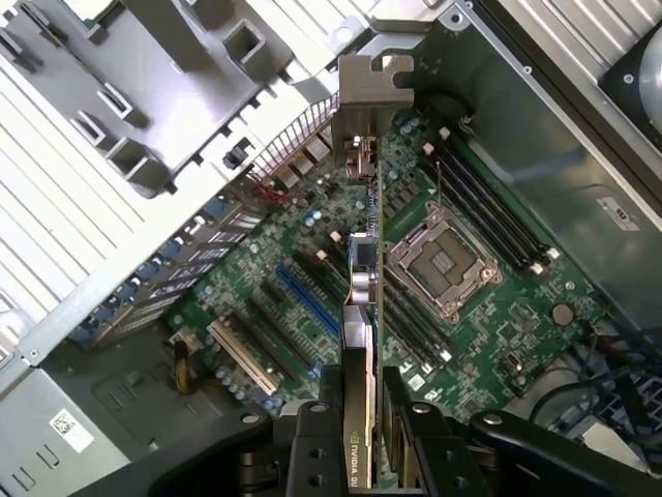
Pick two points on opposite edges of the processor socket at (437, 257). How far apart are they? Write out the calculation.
True span ≈ 8.1 cm
Edge pixels: (412, 232), (473, 293)
Span in the image = √((473 − 412)² + (293 − 232)²) = 86 px
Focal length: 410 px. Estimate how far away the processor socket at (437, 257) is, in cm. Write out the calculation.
Depth = focal length × true span / span in the image = 410 × 8.1 / 86 = 38.6 cm
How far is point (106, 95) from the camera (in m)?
0.375
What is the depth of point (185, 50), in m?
0.373
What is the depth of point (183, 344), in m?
0.344
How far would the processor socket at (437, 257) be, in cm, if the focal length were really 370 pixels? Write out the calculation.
Depth = focal length × true span / span in the image = 370 × 8.1 / 86 = 34.8 cm
